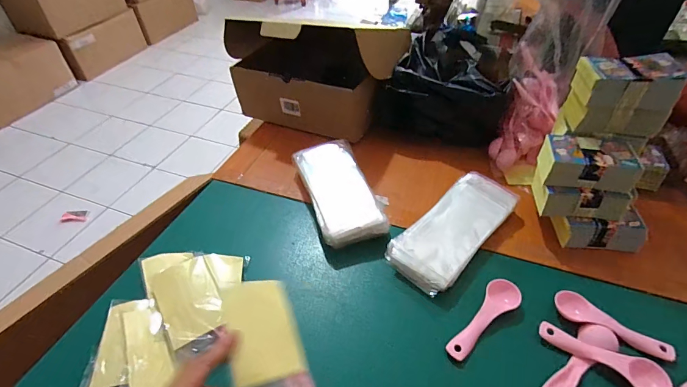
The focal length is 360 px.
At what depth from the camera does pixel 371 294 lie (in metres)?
0.430

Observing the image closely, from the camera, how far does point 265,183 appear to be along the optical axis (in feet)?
1.873

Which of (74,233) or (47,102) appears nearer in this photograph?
(74,233)

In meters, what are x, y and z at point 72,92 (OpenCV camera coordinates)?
(-1.760, -0.655, 2.324)

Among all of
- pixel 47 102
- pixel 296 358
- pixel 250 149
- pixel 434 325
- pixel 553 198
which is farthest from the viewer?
pixel 47 102

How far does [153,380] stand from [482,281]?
36.8 centimetres

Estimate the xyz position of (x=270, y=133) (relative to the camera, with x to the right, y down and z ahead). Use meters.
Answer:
(-0.136, -0.111, 0.669)

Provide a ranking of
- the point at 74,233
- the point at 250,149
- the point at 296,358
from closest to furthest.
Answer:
the point at 296,358 < the point at 250,149 < the point at 74,233

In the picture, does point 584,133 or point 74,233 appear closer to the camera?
point 584,133

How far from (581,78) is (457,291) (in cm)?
30.9

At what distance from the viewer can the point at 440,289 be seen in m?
0.411

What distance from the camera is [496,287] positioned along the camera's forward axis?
41.2 centimetres

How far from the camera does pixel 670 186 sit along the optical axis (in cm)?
53.6

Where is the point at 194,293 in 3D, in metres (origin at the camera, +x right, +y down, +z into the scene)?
(-0.165, 0.111, 0.399)

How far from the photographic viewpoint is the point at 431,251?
43.7 cm

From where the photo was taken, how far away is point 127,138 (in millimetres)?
2040

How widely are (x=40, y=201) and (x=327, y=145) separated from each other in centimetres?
171.7

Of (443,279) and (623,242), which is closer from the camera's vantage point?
(443,279)

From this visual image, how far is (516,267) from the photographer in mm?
451

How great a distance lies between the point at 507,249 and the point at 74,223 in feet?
5.960

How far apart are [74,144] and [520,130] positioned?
7.397 ft

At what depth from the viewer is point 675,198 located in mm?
521

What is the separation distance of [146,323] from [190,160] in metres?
1.806
